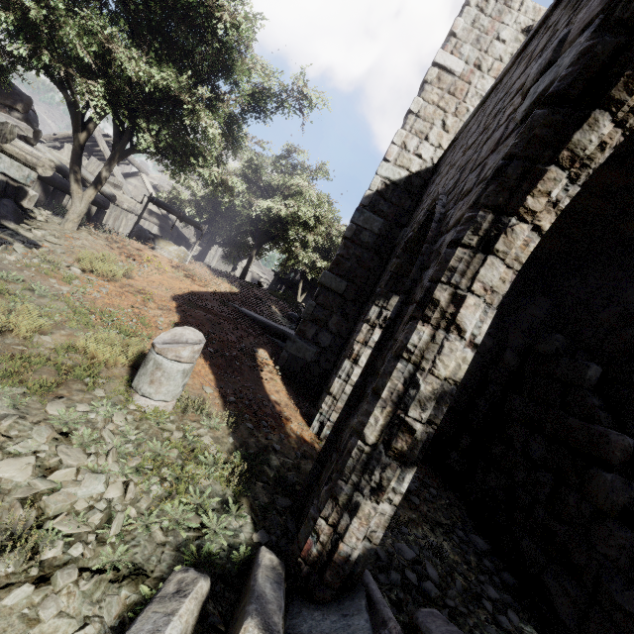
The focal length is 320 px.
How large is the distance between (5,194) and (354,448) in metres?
8.70

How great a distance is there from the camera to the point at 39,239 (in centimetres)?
666

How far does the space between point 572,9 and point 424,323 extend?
3274 mm

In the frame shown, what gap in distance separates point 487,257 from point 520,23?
8986mm

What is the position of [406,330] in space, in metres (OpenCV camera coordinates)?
(0.73, 0.11, 2.59)

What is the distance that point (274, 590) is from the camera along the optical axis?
7.07ft

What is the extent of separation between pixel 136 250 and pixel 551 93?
9.57m

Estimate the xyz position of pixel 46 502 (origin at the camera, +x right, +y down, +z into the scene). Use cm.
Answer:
(-185, 127, 216)

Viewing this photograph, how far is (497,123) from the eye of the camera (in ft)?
11.5

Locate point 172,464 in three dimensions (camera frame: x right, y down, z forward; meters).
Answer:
(-1.42, 1.45, 3.13)

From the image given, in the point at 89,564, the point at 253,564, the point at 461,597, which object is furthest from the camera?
the point at 461,597

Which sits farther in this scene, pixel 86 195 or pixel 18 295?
pixel 86 195

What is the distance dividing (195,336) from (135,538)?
2167 mm

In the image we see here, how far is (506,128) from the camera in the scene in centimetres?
303

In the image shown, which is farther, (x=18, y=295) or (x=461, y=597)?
(x=18, y=295)

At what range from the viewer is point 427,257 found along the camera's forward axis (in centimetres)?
350

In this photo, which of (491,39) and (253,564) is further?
(491,39)

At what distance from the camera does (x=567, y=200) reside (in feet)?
7.39

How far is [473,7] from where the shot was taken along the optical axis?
7469 mm

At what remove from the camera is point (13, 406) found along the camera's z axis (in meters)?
2.79

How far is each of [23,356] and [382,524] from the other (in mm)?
3983

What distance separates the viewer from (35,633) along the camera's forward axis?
5.37ft

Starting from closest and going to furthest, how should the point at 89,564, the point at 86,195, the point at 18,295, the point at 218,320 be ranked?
the point at 89,564 < the point at 18,295 < the point at 218,320 < the point at 86,195
